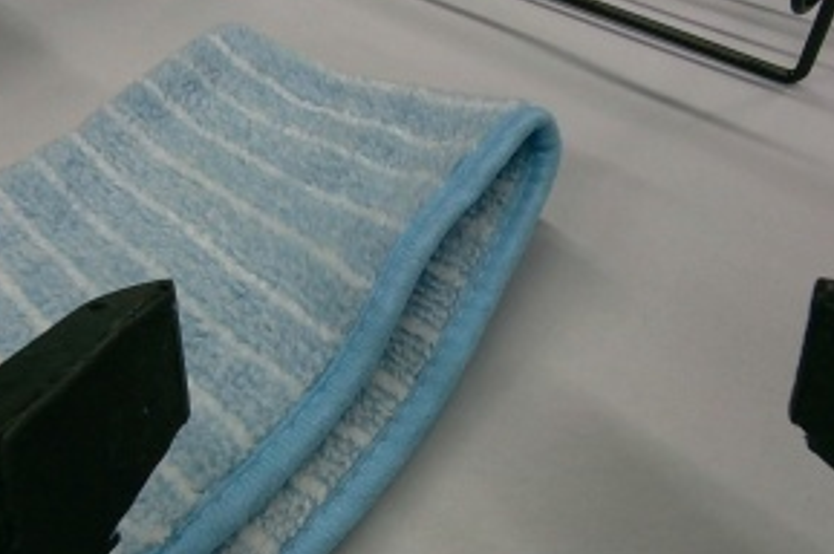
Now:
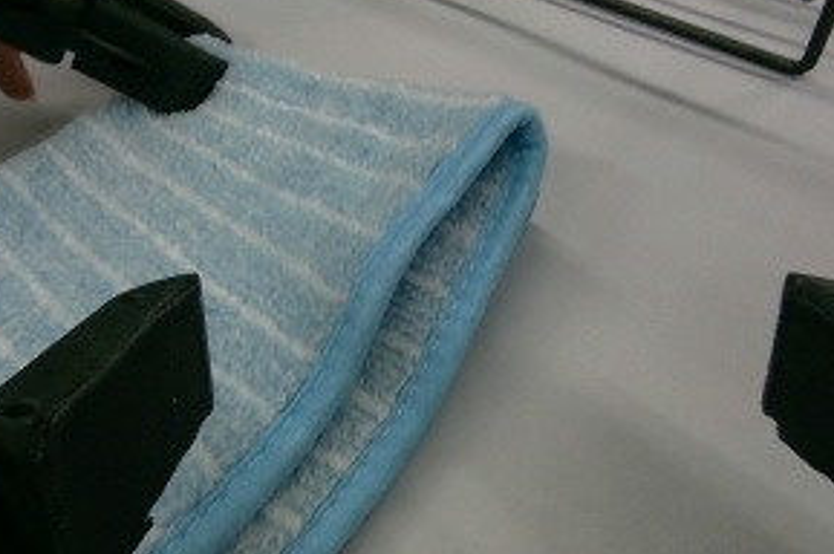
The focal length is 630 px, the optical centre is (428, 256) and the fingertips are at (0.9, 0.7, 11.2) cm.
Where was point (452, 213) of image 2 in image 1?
[471, 209]
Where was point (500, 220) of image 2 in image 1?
[515, 216]
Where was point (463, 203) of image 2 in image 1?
[481, 200]
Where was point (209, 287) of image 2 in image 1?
[238, 273]
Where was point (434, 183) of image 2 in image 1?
[456, 181]
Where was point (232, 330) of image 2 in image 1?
[261, 313]
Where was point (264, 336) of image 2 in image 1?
[291, 319]
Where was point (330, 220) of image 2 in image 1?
[357, 214]
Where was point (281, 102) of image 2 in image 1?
[307, 102]
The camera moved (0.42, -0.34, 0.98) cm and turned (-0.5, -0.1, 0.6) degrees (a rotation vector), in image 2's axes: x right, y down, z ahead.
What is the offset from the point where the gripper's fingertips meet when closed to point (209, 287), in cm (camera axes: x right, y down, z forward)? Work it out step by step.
Match in image 1: (238, 273)
Lens distortion: small
Corrected for the turn = (238, 273) rotated by (0.5, 0.1, -0.6) degrees = (239, 269)
Shift in x = 239 - 209 = 30 px
Pixels from centre = 239 - 428 = -189 px
Depth = (focal length * move right - pixels from centre * move ahead) / shift = (630 * 0.42 - (-189) * 0.98) / 30 = (264.6 - (-185.22)) / 30 = 449.82 / 30 = 15.0 cm
Right of the camera = (x - centre x) * depth / focal length = (209 - 428) * 15.0 / 630 = -5.2 cm
Down from the camera = (y - centre y) * depth / focal length = (287 - 256) * 15.0 / 630 = 0.7 cm
Offset = (right, down, depth) - fingertips = (-5.2, 0.7, 15.0) - (0.9, 0.7, 11.2) = (-6.1, 0.0, 3.8) cm
Between the fingers? no
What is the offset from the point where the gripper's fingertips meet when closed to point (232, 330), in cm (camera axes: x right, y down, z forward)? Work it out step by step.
Match in image 1: (261, 313)
Lens distortion: small
Corrected for the turn = (261, 313) rotated by (0.5, 0.1, -0.6) degrees = (263, 309)
Shift in x = 263 - 232 = 31 px
Pixels from centre = 263 - 428 = -165 px
Depth = (focal length * move right - pixels from centre * move ahead) / shift = (630 * 0.42 - (-165) * 0.98) / 31 = (264.6 - (-161.7)) / 31 = 426.3 / 31 = 13.8 cm
Right of the camera = (x - centre x) * depth / focal length = (232 - 428) * 13.8 / 630 = -4.3 cm
Down from the camera = (y - centre y) * depth / focal length = (330 - 256) * 13.8 / 630 = 1.6 cm
Offset = (right, down, depth) - fingertips = (-4.3, 1.6, 13.8) - (0.9, 0.7, 11.2) = (-5.2, 0.9, 2.6) cm
Between the fingers? no
